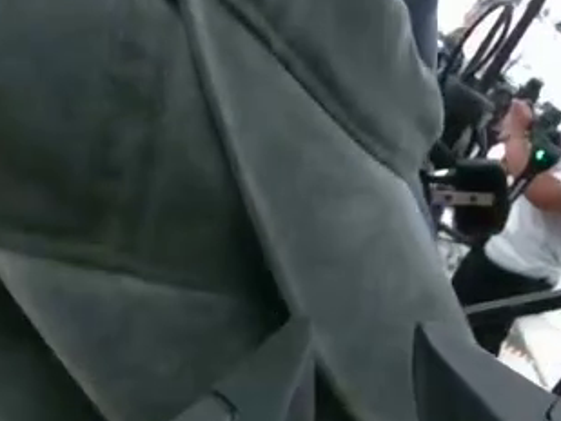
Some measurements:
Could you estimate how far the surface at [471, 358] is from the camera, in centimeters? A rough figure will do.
8 centimeters.
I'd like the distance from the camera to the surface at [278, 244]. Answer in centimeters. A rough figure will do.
12 centimeters.
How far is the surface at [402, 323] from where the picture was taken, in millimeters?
144 millimeters.
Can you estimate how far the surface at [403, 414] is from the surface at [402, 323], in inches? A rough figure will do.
1 inch.
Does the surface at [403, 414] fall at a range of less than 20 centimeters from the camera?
Yes.
